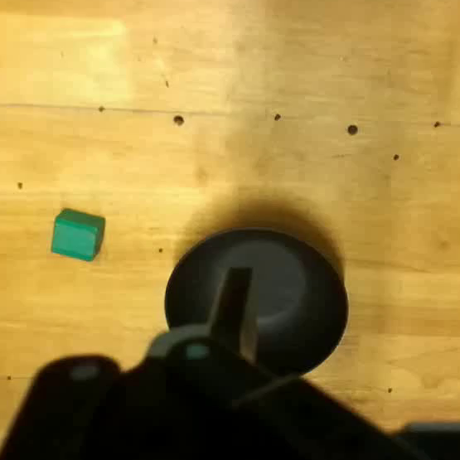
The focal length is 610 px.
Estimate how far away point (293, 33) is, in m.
0.43
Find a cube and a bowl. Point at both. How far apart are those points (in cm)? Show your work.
Cube: at (77, 234), depth: about 47.4 cm
Bowl: at (312, 310), depth: about 50.9 cm
Gap in the image plane: about 19.3 cm
Depth gap = 50.9 - 47.4 = 3.5 cm
Total distance = sqrt(gap in the image plane^2 + depth gap^2) = sqrt(19.3^2 + 3.5^2) = 19.6 cm
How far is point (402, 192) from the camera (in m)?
0.48
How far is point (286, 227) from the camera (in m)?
0.49
